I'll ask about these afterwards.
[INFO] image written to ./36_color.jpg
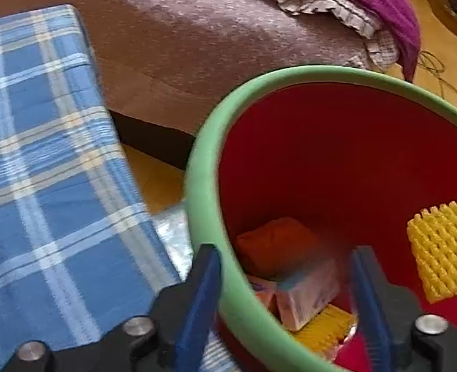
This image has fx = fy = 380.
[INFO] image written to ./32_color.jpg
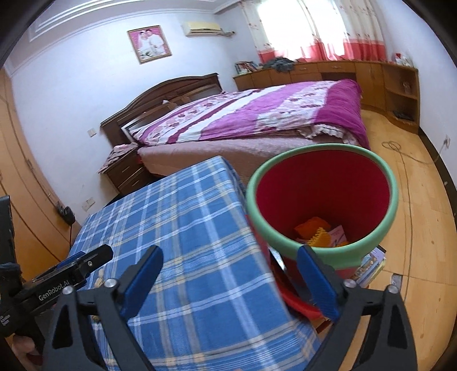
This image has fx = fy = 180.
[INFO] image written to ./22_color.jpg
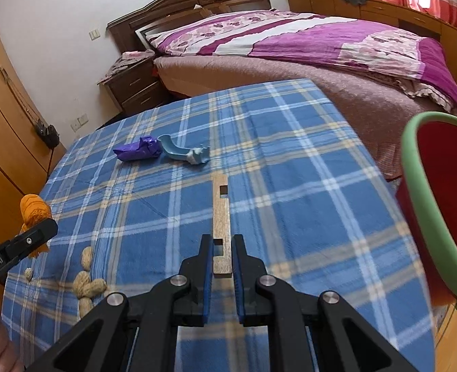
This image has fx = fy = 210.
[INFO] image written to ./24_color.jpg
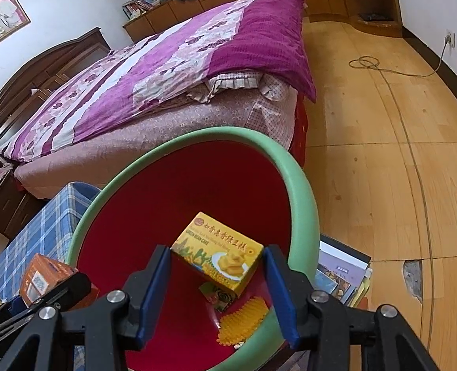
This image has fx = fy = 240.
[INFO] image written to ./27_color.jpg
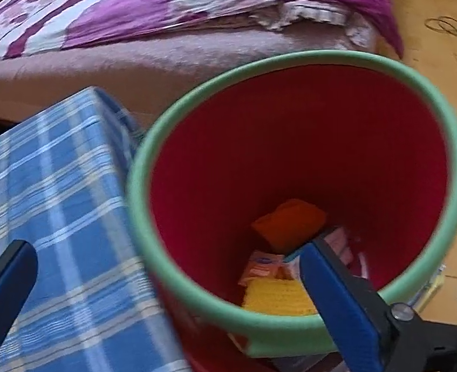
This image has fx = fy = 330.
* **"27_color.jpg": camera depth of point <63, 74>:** 0.84 metres.
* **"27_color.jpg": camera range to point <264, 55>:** 0.58 metres.
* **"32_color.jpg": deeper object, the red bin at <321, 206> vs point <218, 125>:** Point <218, 125>.
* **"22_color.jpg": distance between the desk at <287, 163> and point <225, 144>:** 0.08 metres.
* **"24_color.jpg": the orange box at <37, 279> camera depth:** 0.13 metres.
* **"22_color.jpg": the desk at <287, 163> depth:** 0.21 metres.
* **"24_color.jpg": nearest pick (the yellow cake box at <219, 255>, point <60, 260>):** The yellow cake box at <219, 255>.
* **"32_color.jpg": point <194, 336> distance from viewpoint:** 0.15 metres.
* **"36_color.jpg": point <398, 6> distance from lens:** 0.52 metres.
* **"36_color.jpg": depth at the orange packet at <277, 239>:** 0.40 metres.
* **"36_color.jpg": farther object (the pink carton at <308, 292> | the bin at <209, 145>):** The pink carton.
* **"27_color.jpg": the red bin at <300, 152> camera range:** 0.37 metres.
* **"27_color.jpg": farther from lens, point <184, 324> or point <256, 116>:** Point <256, 116>.
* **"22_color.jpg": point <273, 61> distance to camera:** 0.71 metres.
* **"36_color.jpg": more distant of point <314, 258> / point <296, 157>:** Point <314, 258>.
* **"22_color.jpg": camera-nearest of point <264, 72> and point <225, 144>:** Point <225, 144>.
